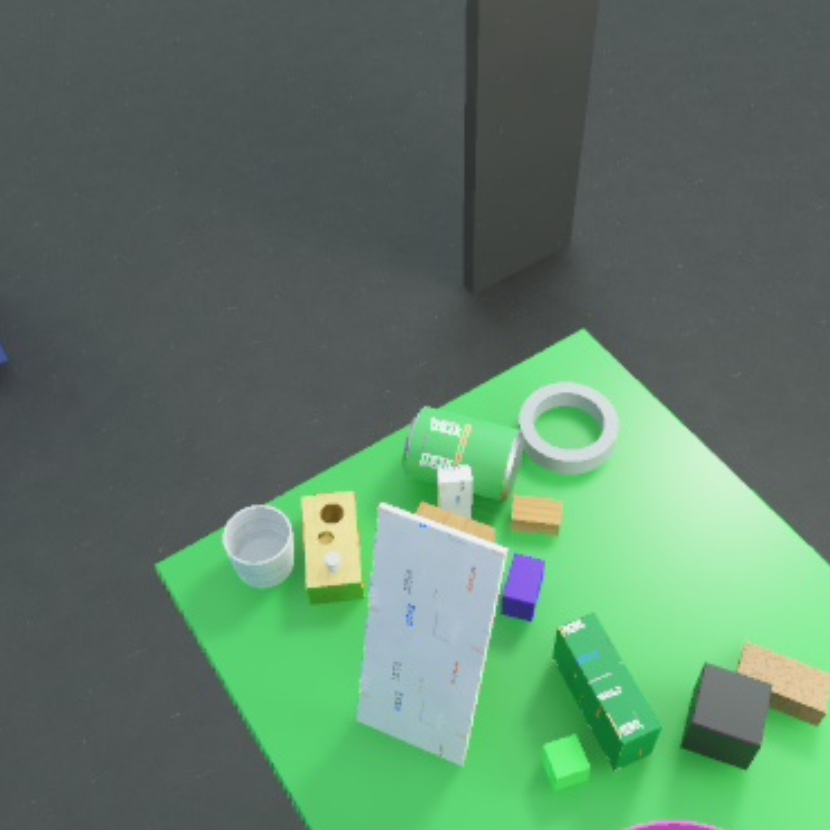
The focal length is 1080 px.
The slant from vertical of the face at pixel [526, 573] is 89°.
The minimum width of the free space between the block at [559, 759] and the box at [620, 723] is 0.022 m.
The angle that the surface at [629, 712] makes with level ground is 0°.
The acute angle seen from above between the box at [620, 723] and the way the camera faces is 21°.
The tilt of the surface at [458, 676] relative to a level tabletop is 72°.
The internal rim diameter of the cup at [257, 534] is 0.061 m.
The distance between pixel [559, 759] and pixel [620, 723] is 0.062 m.
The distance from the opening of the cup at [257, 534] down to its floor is 0.050 m.
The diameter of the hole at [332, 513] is 0.024 m.
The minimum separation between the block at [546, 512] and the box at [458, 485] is 0.040 m.
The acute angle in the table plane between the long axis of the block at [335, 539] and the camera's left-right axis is 84°.
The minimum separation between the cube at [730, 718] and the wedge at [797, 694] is 0.007 m.
